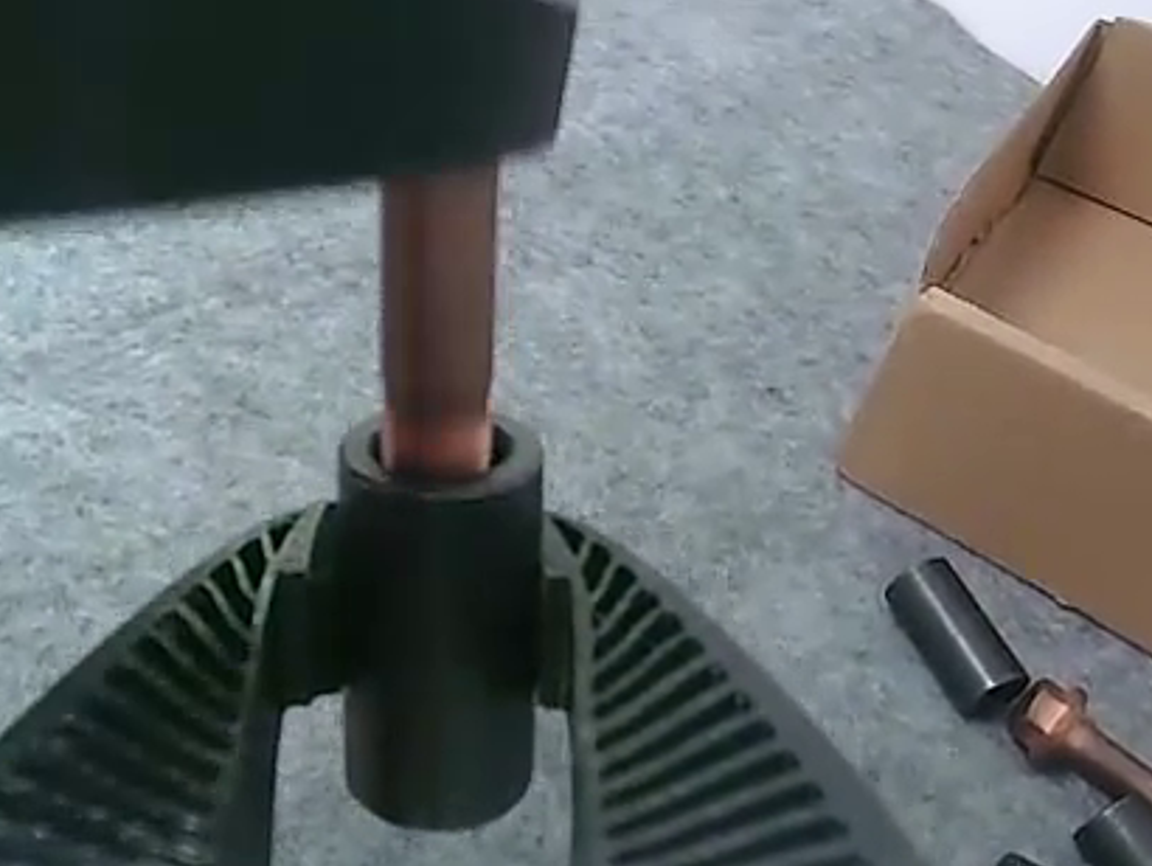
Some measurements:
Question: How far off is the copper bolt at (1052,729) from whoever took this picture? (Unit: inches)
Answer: 11.2 inches

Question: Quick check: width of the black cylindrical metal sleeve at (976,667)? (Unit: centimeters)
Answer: 1.8 centimeters

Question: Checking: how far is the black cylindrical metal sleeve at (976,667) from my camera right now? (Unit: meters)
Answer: 0.292 meters

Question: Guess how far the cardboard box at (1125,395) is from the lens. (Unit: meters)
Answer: 0.285 meters

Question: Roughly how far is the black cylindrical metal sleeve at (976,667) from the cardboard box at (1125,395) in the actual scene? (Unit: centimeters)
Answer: 7.1 centimeters

